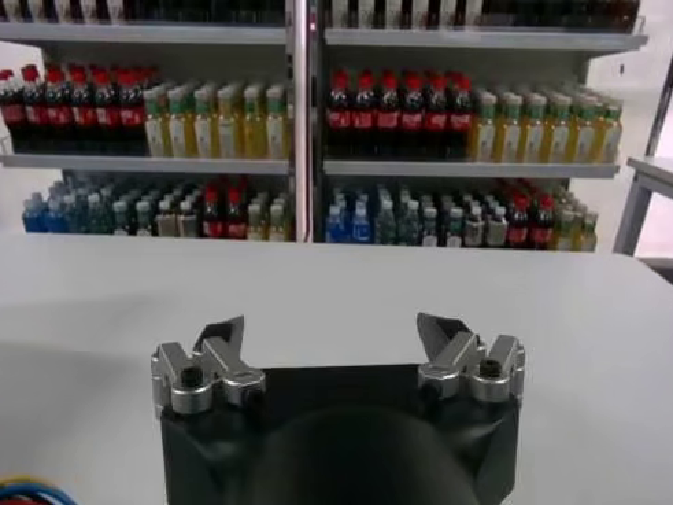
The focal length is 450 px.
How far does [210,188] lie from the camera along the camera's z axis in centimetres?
146.4

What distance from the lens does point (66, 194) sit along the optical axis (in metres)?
1.529

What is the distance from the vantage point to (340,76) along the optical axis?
1.319m

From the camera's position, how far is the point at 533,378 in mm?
360

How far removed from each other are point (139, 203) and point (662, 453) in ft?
4.764

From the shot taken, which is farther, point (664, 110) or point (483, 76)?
point (483, 76)

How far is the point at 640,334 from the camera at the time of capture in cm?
41.8

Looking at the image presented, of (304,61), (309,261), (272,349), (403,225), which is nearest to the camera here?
(272,349)

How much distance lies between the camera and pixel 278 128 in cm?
133.7

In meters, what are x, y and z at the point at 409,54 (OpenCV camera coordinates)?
(0.245, -0.667, 1.528)

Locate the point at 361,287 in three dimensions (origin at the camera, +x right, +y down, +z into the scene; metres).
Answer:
(0.027, 0.038, 0.488)

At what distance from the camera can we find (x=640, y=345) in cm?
40.2

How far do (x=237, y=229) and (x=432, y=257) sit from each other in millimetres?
982

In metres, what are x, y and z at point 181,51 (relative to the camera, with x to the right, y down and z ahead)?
(-0.532, -0.688, 1.556)

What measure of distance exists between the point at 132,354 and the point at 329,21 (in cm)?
114.2

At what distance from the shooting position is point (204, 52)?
1558 millimetres

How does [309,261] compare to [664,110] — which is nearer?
[309,261]

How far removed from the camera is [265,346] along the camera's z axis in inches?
15.40

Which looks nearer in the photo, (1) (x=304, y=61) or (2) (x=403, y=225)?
(1) (x=304, y=61)

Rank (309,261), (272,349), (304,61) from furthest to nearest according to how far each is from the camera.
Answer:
(304,61)
(309,261)
(272,349)

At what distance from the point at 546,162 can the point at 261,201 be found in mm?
898

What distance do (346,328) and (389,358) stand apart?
0.057m

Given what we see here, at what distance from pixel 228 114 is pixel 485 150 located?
773 mm
